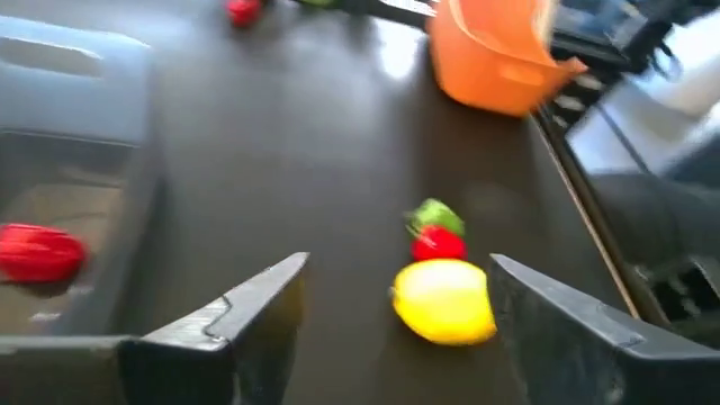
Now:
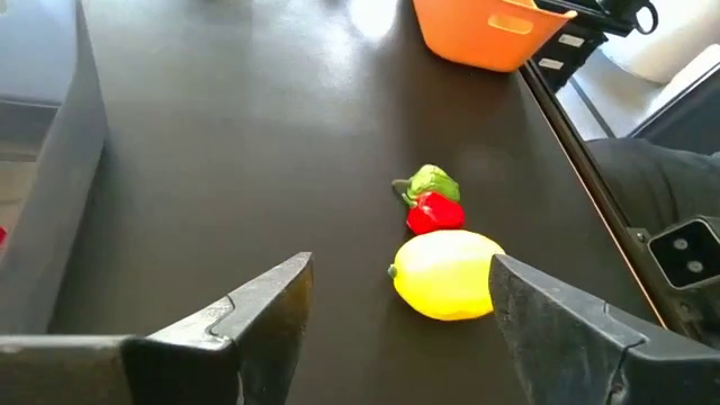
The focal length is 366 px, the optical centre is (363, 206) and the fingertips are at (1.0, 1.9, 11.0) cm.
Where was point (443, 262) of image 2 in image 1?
[439, 288]
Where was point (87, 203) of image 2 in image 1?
[145, 224]
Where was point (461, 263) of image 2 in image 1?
[458, 290]
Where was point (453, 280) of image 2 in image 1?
[450, 304]
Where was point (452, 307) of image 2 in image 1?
[449, 330]
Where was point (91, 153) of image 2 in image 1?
[154, 184]
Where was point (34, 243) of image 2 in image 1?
[106, 257]
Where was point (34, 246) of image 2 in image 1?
[105, 260]
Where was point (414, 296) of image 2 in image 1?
[413, 317]
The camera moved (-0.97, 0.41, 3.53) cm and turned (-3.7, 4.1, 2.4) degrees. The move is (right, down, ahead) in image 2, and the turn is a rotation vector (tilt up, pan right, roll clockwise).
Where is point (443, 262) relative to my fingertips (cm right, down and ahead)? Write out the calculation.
Match in image 1: (439, 288)
Lens distortion: small
Without the rotation = (439, 288) rotated by (3.7, -4.1, -2.4) degrees = (414, 260)
Shift in x = 414 - 443 = -29 px
Pixels from centre = 414 - 363 = 51 px
Depth = (focal length × move right - pixels from centre × move ahead) / shift = (366 × (-0.97) - 51 × 3.53) / (-29) = (-355.02 - 180.03) / (-29) = -535.05 / (-29) = 18.4 cm
Right of the camera = (x - centre x) × depth / focal length = (443 - 363) × 18.4 / 366 = 4.0 cm
Down from the camera = (y - centre y) × depth / focal length = (262 - 206) × 18.4 / 366 = 2.8 cm
From the fingertips = (right, down, depth) - fingertips = (4.0, 2.8, 18.4) - (1.0, 1.9, 11.0) = (3.0, 0.9, 7.4) cm
Would closing now pinch that exact spot? no
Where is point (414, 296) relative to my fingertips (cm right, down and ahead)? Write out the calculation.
Match in image 1: (413, 317)
Lens distortion: small
Without the rotation = (413, 317) rotated by (3.7, -4.1, -2.4) degrees = (390, 289)
Shift in x = 390 - 414 = -24 px
Pixels from centre = 390 - 363 = 27 px
Depth = (focal length × move right - pixels from centre × move ahead) / shift = (366 × (-0.97) - 27 × 3.53) / (-24) = (-355.02 - 95.31) / (-24) = -450.33 / (-24) = 18.8 cm
Right of the camera = (x - centre x) × depth / focal length = (414 - 363) × 18.8 / 366 = 2.6 cm
Down from the camera = (y - centre y) × depth / focal length = (296 - 206) × 18.8 / 366 = 4.6 cm
From the fingertips = (right, down, depth) - fingertips = (2.6, 4.6, 18.8) - (1.0, 1.9, 11.0) = (1.6, 2.7, 7.8) cm
Would closing now pinch that exact spot? no
